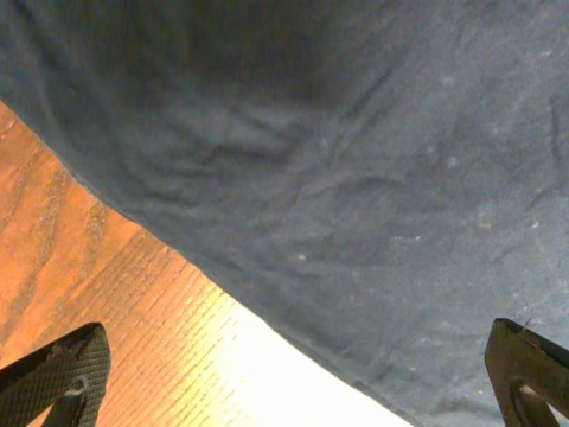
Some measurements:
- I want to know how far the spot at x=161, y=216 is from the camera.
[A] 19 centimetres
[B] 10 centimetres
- [A]
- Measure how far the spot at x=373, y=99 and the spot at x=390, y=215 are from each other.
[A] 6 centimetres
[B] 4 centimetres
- [A]
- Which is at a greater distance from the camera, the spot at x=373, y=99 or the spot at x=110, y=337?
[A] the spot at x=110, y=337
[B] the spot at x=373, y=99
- [A]
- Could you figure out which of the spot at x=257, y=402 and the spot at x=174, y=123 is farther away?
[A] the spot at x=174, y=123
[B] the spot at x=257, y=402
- [B]
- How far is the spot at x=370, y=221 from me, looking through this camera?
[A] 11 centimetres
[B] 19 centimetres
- [B]
